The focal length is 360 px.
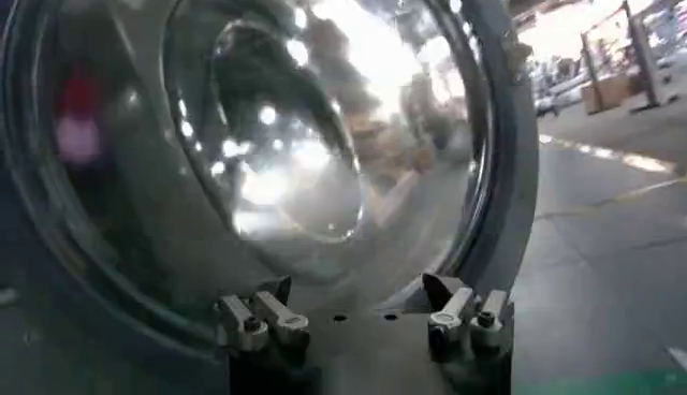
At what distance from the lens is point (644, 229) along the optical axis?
1.03 m

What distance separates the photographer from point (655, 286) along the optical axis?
0.76 m

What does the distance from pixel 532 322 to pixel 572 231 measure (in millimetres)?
593

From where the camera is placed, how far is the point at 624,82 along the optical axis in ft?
14.95

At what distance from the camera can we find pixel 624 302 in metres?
0.75

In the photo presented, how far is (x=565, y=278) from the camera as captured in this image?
3.072 feet

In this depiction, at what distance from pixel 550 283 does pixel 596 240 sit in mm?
287

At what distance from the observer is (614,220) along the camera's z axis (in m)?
1.18

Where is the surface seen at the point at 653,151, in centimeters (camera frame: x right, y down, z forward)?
(164.1, -26.7, 186.9)

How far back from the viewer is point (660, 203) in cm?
117.4

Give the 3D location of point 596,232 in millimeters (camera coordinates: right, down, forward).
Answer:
(823, 99, 1149)

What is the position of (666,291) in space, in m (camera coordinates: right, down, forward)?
(0.667, 0.185, 0.731)

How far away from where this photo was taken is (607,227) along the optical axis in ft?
3.78

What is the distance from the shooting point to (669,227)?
99.7cm
